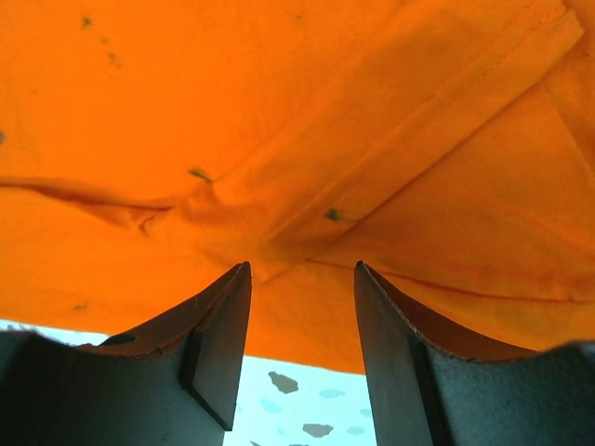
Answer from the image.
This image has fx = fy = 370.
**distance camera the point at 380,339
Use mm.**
Around 100 millimeters.

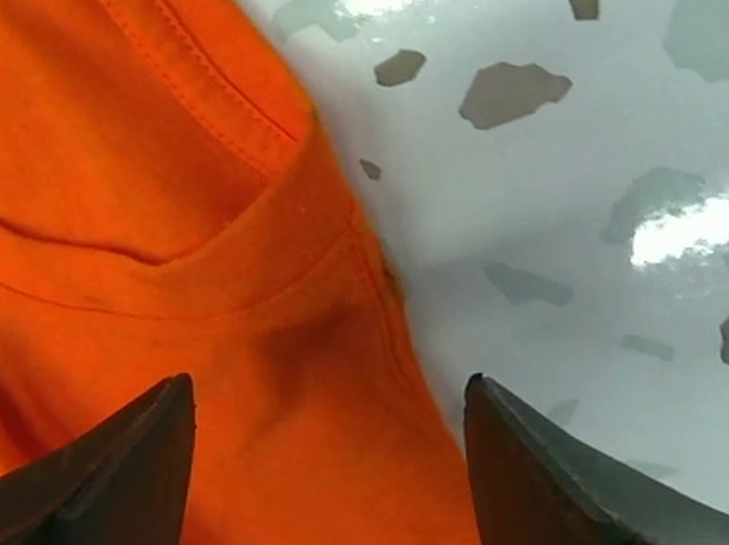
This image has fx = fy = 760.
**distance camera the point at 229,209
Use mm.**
Around 167 millimeters.

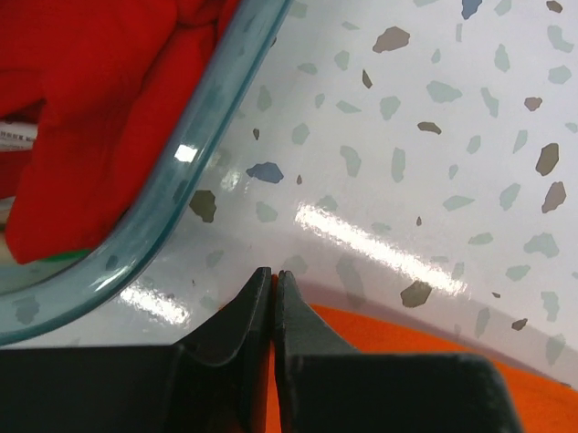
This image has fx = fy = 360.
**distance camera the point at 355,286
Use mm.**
Around 200 millimeters.

